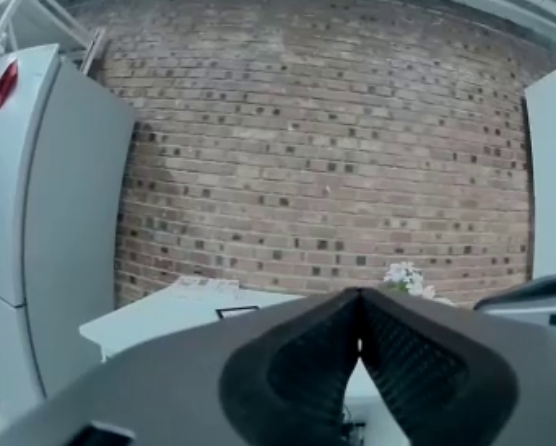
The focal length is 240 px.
camera to point [143, 20] distance pls
Answer in a sentence.
Its depth is about 48.3 inches.
Estimate the distance between the camera and point [356, 284]. Tell me briefly.
42.5 inches, roughly.
Please compute the straight-line distance between point [428, 147] and point [143, 20]. Answer in a sentence.
It's about 74.7 inches.
How far from the camera would you say point [293, 217] is? Answer in a sentence.
It's roughly 43.8 inches from the lens.
Can you estimate how far point [535, 197] is from point [293, 217]? Answer in a sentence.
My estimate is 51.0 inches.
the depth at point [535, 197]? Answer in a sentence.
I'd say 32.9 inches.
Find the distance between point [199, 173] and the camera. Tell me briefly.
Around 46.3 inches.
